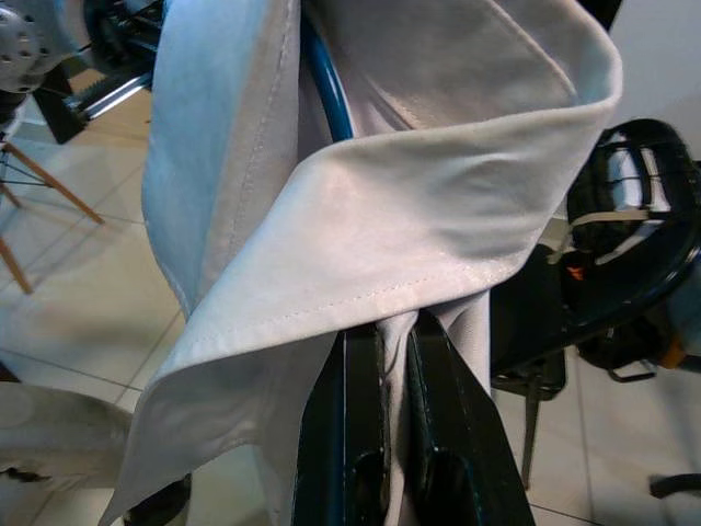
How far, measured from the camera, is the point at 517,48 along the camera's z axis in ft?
0.282

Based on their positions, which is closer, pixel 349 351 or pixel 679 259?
pixel 349 351

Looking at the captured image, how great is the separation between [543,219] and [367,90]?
51mm

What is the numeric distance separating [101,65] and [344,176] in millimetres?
232

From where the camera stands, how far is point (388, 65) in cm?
10.4

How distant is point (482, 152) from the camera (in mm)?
81

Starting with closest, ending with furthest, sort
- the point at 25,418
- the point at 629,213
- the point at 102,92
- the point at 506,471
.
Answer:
the point at 506,471 → the point at 102,92 → the point at 25,418 → the point at 629,213

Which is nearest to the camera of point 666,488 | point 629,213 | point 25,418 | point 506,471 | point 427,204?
point 506,471

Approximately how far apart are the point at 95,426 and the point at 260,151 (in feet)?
1.642

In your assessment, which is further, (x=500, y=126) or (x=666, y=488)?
(x=666, y=488)

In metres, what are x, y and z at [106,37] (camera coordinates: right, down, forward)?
(-0.132, -0.116, 0.240)

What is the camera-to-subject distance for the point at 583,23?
8.1 cm

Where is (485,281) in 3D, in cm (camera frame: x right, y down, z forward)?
(2.8, 0.6, 9.2)

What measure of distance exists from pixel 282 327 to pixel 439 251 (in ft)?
0.113

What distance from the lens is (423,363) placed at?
7.5cm

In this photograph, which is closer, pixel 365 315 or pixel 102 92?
pixel 365 315

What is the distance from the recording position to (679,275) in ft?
1.667

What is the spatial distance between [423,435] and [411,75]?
0.078 meters

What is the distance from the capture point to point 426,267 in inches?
3.47

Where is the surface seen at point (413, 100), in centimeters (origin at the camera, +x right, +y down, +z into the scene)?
(1.5, -3.7, 10.7)

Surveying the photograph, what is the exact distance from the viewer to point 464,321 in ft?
0.310

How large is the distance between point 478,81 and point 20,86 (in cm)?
33.7

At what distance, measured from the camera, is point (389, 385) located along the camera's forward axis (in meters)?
0.075
